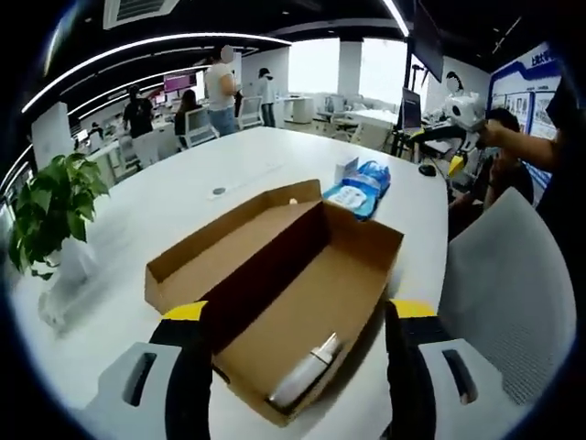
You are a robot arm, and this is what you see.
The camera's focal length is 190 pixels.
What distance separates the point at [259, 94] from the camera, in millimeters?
approximately 2997mm
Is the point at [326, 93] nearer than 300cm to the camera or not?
nope
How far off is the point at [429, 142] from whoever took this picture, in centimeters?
approximately 77.0cm
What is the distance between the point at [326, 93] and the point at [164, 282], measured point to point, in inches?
approximately 217.6in
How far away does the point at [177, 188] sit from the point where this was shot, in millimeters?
approximately 544mm
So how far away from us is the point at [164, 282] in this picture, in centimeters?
approximately 25.1cm
